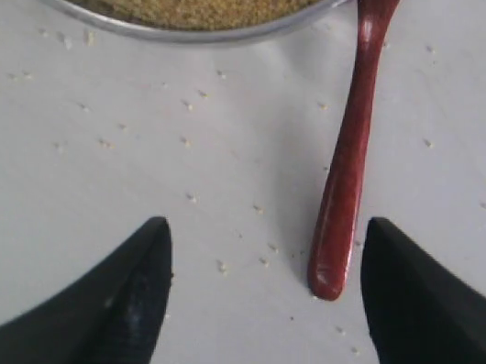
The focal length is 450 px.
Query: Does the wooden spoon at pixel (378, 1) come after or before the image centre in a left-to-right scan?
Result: after
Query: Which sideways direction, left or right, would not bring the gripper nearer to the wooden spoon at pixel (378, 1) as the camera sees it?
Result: left
